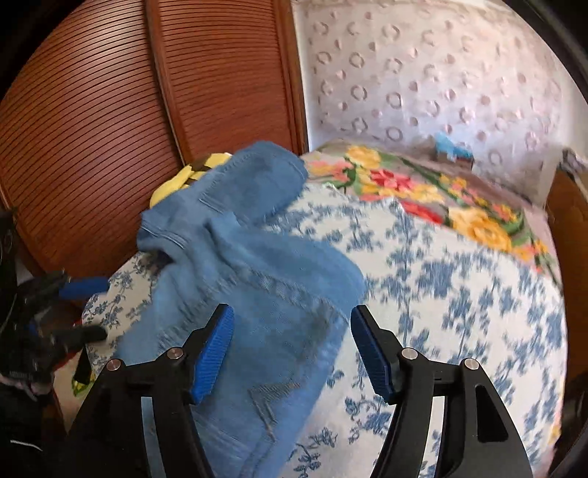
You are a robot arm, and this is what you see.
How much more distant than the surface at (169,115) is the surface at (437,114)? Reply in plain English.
It's 2.6 ft farther away.
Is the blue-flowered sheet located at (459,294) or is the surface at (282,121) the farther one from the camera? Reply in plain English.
The surface at (282,121), it's more distant.
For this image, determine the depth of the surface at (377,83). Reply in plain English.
The camera is 5.2 ft from the surface at (377,83).
